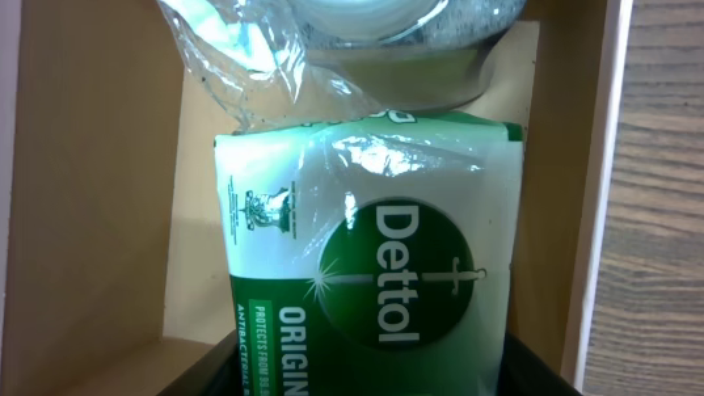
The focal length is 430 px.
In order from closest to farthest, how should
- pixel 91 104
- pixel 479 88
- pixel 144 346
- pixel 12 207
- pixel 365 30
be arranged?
pixel 365 30, pixel 12 207, pixel 91 104, pixel 479 88, pixel 144 346

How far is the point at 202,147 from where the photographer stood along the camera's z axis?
0.766 feet

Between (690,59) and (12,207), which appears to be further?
(690,59)

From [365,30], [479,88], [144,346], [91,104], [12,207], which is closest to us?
[365,30]

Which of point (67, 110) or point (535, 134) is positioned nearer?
point (67, 110)

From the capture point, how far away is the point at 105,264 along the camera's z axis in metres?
0.19

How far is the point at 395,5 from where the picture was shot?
0.328 ft

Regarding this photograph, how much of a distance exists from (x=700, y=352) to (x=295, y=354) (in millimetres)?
213

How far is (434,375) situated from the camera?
0.231ft

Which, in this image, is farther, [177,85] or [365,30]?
[177,85]

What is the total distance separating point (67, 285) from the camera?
6.78 inches

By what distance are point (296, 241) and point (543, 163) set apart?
140 mm

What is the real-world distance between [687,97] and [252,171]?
8.33 inches

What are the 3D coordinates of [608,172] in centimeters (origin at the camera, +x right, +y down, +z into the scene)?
(6.3, -0.6, 10.2)

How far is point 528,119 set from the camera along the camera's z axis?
0.655 feet

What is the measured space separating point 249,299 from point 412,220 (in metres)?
0.03

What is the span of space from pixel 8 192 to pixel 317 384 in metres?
0.14

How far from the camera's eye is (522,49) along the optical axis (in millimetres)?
200

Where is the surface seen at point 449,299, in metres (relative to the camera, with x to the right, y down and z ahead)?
(0.016, 0.017, 0.069)

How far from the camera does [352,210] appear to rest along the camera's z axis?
0.07 metres

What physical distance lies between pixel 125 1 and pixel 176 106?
2.29 inches

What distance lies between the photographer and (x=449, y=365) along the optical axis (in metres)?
0.07

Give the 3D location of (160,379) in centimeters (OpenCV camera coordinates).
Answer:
(-8.6, 8.2, 19.3)
